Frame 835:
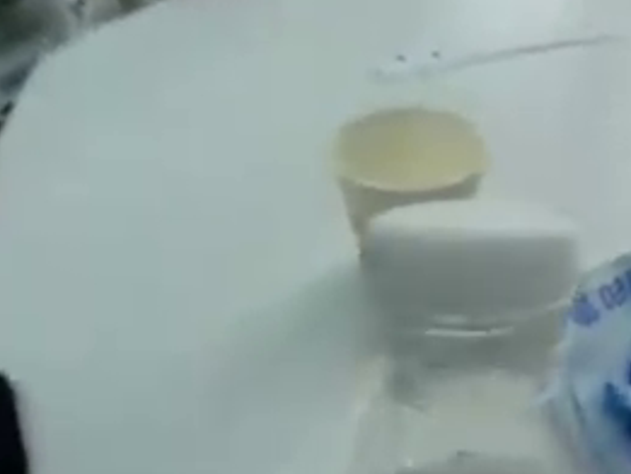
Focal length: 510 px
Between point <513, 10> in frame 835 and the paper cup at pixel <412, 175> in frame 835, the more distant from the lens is point <513, 10> in frame 835.
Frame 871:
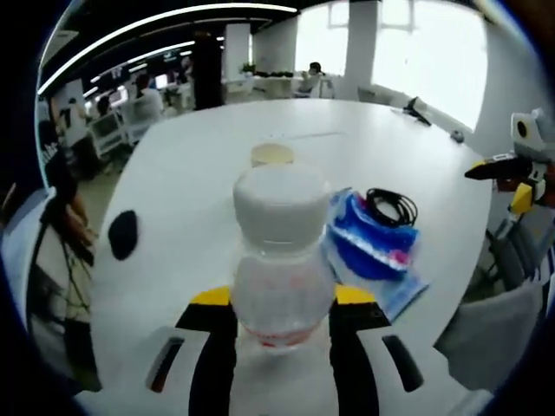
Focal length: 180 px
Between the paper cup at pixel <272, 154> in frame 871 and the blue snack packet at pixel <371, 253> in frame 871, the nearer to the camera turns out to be the blue snack packet.
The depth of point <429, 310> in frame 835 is 0.063 m.
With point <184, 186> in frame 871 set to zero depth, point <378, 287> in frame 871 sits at -0.143 m.
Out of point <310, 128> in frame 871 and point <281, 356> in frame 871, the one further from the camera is point <310, 128> in frame 871.
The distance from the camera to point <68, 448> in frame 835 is 0.247 m.
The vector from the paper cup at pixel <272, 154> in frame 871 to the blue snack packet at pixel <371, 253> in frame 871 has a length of 0.201 m.
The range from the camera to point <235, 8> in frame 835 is 0.702 m.
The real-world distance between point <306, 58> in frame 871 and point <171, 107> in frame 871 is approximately 3.171 m.
